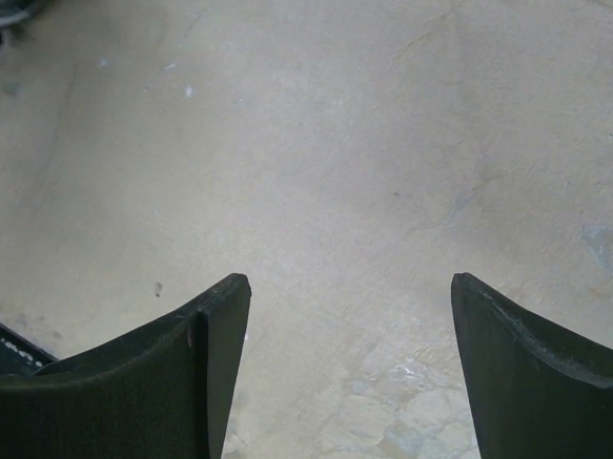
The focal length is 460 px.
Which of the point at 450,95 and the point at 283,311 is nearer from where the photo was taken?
the point at 450,95

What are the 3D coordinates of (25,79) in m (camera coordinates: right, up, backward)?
(-0.205, 0.111, -0.358)

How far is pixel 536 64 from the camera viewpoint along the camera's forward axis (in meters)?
0.23

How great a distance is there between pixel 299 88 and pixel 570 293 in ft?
0.65

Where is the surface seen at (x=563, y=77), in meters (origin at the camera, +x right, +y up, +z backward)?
(0.135, 0.080, -0.227)

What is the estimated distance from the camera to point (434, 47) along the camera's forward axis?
0.25 m

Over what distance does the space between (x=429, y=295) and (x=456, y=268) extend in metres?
0.02

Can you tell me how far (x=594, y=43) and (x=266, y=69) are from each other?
0.607 ft

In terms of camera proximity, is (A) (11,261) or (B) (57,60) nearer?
(B) (57,60)

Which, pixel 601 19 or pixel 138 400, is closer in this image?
pixel 138 400

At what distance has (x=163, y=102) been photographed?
31.7 cm

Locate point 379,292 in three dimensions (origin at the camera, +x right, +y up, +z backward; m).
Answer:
(0.045, -0.038, -0.275)

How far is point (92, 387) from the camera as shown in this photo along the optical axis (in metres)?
0.06

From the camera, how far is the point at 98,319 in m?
0.36

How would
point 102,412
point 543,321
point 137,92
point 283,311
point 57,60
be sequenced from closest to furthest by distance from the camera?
point 102,412 < point 543,321 < point 283,311 < point 137,92 < point 57,60

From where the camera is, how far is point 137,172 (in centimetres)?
33.0

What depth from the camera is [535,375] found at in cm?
7.7

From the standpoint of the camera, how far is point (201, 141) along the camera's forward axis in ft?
1.01

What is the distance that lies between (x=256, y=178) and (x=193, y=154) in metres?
0.05

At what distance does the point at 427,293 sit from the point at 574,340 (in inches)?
7.16

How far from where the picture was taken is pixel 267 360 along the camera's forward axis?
1.010 ft

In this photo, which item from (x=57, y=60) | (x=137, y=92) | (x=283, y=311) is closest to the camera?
(x=283, y=311)

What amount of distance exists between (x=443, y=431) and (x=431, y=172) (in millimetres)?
157
